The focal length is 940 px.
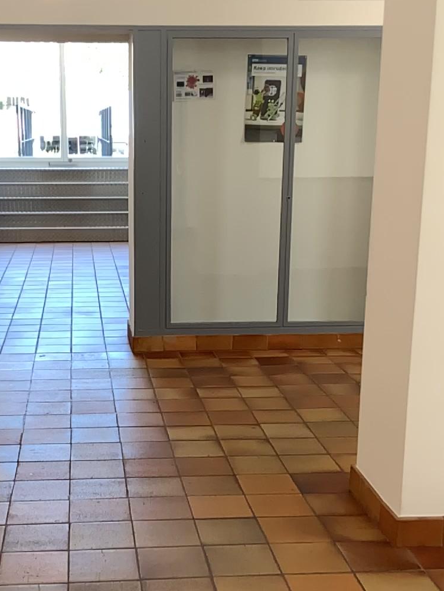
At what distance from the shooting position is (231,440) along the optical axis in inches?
183

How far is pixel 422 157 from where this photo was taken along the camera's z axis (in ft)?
10.9

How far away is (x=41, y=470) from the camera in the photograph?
4.14 meters

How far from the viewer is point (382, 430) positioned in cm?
375

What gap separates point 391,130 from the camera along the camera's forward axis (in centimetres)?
344

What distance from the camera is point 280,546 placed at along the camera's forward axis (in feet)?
11.5

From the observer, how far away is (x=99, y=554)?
337 cm

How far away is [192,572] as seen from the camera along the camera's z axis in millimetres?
3269

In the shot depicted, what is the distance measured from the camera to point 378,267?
3634 mm
